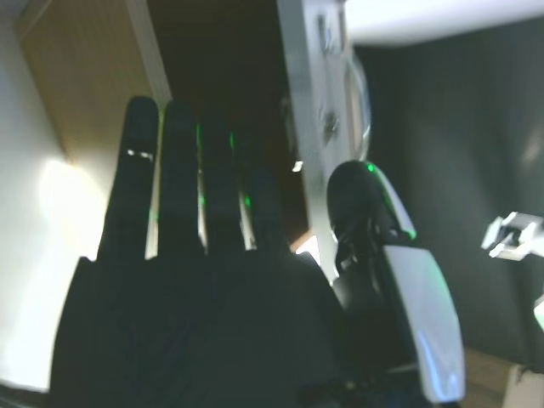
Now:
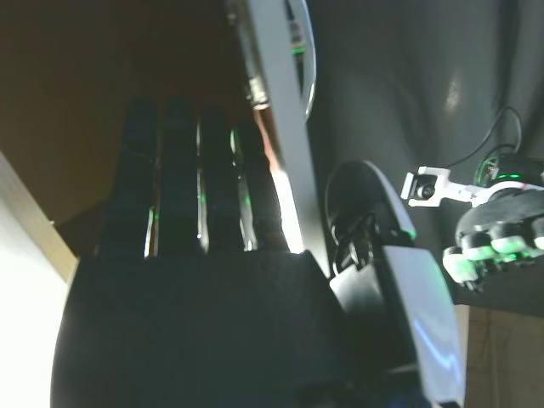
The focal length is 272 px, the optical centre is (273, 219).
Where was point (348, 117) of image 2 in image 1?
[421, 162]
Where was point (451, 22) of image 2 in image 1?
[540, 79]
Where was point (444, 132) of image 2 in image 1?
[525, 186]
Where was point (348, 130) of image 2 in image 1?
[419, 175]
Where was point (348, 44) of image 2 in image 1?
[428, 94]
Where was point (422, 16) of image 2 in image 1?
[508, 72]
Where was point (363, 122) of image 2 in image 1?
[436, 169]
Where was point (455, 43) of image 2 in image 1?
[542, 99]
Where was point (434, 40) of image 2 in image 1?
[520, 95]
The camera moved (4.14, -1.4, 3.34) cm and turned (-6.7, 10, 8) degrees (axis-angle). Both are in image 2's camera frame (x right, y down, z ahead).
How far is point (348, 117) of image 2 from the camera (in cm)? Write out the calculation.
Same point in image 1: (421, 162)
Lens distortion: small
With the camera's turn undone = (421, 162) rotated by (6.7, -10, -8) degrees = (357, 117)
Parallax in x = 357 - 348 = 9 px, too small to triangulate
Estimated depth ≈ 79.1 cm
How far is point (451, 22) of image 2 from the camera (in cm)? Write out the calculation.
Same point in image 1: (540, 79)
Lens distortion: too large to triangulate
Estimated depth ≈ 57.7 cm
